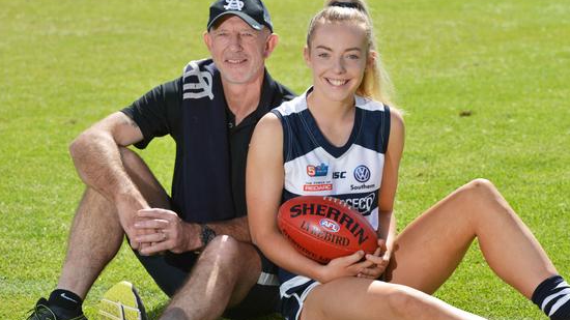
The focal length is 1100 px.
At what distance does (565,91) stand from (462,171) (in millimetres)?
2945

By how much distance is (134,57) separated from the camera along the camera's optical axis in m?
13.2

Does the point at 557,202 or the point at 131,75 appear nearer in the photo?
the point at 557,202

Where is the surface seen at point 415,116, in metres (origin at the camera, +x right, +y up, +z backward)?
(1.15, 0.38, -9.72)

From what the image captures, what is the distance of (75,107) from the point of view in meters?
10.6

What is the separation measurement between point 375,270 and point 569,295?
0.81m

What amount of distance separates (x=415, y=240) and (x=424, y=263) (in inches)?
4.4

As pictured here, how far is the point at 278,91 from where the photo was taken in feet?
17.8

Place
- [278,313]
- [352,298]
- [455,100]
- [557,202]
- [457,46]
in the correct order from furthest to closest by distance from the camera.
[457,46], [455,100], [557,202], [278,313], [352,298]

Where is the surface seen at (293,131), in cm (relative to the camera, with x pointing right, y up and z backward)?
(4, 13, -482)

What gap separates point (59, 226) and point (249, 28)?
2272 mm

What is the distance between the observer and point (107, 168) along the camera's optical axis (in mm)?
5114

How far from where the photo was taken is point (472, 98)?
10.4 meters

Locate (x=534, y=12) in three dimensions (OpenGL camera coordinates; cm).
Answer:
(350, 207, -1543)

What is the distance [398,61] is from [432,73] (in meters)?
0.81

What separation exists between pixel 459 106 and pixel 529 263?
5606 mm

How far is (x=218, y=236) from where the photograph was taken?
485 centimetres

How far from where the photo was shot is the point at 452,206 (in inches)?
190

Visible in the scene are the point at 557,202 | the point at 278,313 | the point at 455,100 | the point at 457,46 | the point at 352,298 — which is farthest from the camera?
the point at 457,46

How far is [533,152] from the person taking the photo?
8.39m

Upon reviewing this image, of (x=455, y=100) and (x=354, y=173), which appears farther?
(x=455, y=100)

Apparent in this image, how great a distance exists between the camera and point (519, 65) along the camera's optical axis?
39.1 feet

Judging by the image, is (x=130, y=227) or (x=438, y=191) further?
(x=438, y=191)
